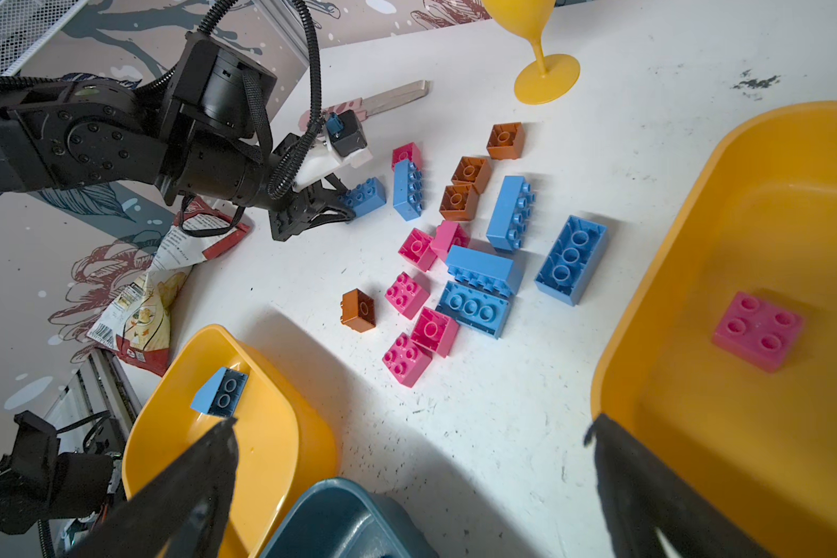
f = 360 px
Turning the picture 90 degrees anticlockwise into portrait, which half would hold the pink brick located at <756, 333>, the bottom or top?
top
With columns numbered from the left edge, is the column shift that would bring the yellow plastic tray located at <799, 445> to the centre positive or negative?
negative
Working leftmost-first in the camera view, which should be grasped before the other, the pink brick located at <756, 333> or the brown-orange studded plastic brick located at <505, 146>?
the brown-orange studded plastic brick
When rendering a z-buffer whose values increase with distance from the camera, which has the smaller value, the pink brick located at <756, 333> or the brown-orange studded plastic brick located at <505, 146>?
the pink brick
Sweeping your gaze up the frame from its lower edge, which would you notice first, the brown-orange studded plastic brick located at <505, 146> or the pink brick located at <756, 333>?
the pink brick
